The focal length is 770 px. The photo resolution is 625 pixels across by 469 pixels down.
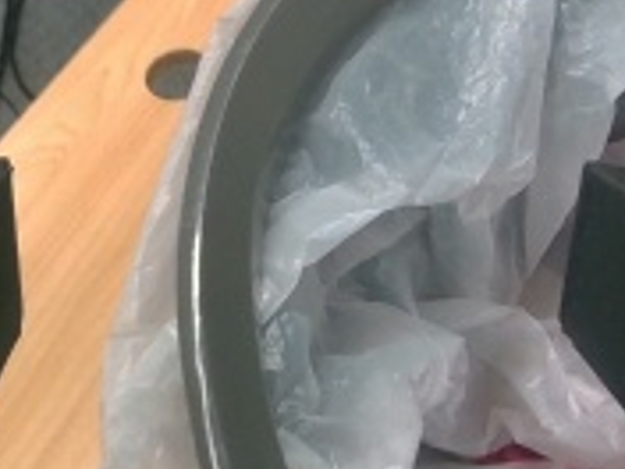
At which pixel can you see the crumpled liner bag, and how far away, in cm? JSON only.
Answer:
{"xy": [395, 282], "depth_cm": 20.9}

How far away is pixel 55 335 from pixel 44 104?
18.4cm

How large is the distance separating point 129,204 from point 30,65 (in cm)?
103.2

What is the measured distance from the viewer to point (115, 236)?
47.4 centimetres

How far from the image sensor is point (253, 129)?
147mm

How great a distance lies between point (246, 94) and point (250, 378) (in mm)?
57

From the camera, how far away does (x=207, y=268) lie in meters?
0.130

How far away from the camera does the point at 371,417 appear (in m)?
0.140

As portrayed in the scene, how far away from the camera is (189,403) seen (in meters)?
0.118

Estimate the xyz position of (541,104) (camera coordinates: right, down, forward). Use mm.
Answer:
(55, -32, 194)

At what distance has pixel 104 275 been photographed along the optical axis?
1.509 feet

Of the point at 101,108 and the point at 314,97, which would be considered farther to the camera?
the point at 101,108

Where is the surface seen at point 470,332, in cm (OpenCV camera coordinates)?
(4.4, 2.7, 23.0)

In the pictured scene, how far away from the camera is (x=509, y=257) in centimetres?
23.8

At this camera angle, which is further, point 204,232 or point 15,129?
point 15,129

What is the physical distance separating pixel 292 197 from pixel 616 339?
7.2cm

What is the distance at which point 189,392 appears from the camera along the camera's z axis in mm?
119

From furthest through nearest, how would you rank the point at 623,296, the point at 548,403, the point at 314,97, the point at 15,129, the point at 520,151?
the point at 15,129 > the point at 548,403 > the point at 520,151 > the point at 314,97 > the point at 623,296
